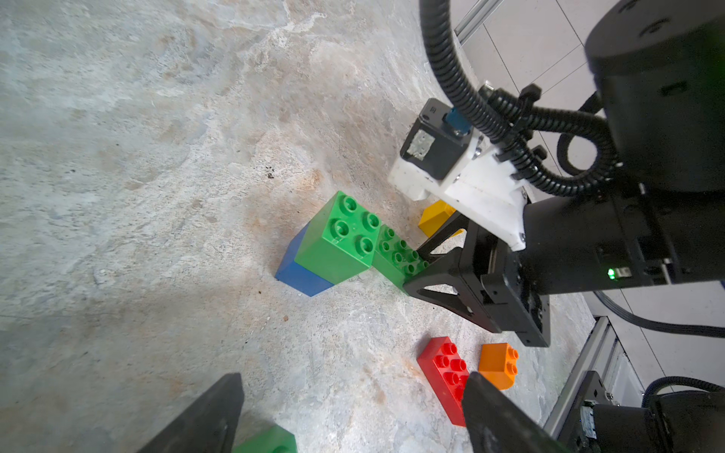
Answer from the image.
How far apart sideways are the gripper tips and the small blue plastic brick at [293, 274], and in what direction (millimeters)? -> 38 mm to the left or so.
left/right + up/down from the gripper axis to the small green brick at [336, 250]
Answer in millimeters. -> It's 8 mm to the left and 25 mm up in the gripper's frame.
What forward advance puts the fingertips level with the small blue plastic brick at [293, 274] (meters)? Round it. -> About 0.07 m, forward only.
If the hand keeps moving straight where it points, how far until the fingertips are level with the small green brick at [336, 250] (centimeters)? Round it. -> 5 cm in the pointing direction.
